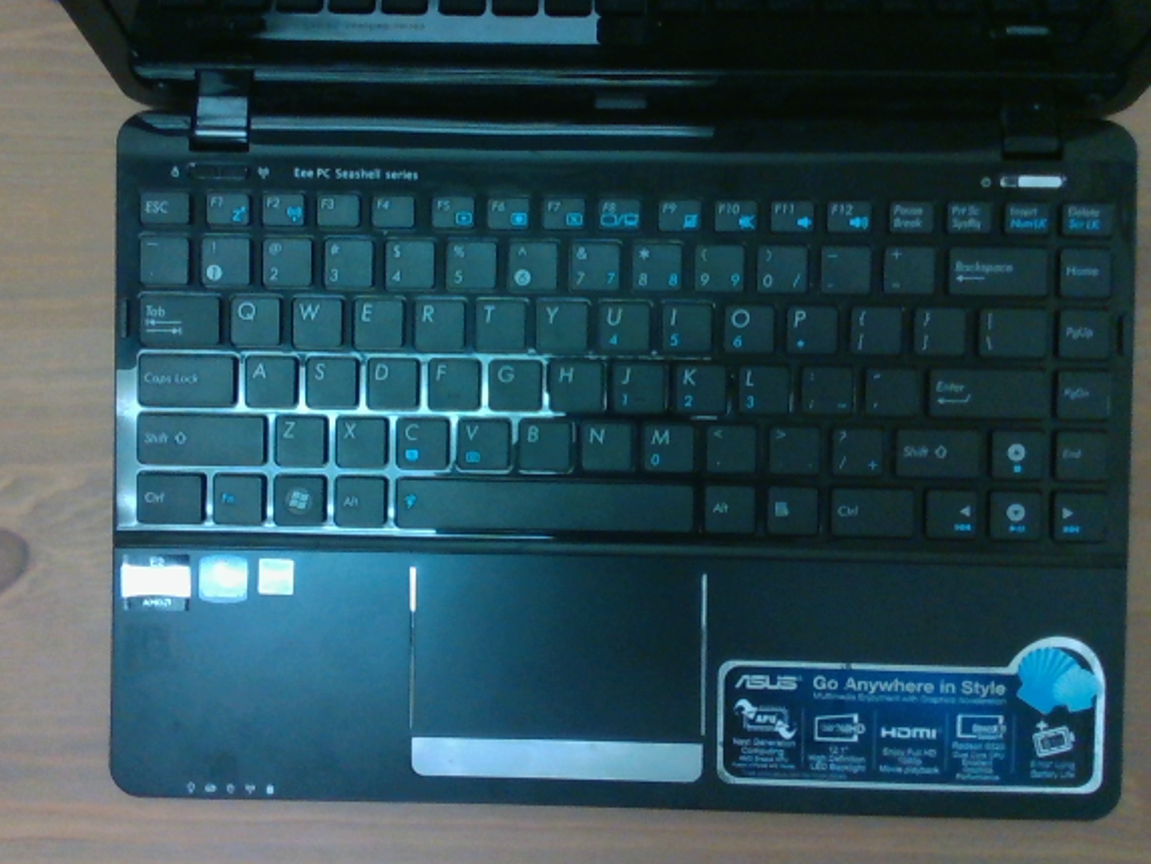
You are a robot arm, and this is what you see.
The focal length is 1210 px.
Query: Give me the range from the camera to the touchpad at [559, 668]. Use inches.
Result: About 13.2 in.
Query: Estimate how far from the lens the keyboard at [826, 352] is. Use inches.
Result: About 13.2 in.
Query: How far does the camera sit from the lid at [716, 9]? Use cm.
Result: About 34.3 cm.
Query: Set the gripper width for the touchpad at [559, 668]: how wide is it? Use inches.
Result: About 3.1 in.
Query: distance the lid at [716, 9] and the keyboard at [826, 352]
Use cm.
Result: About 10.1 cm.
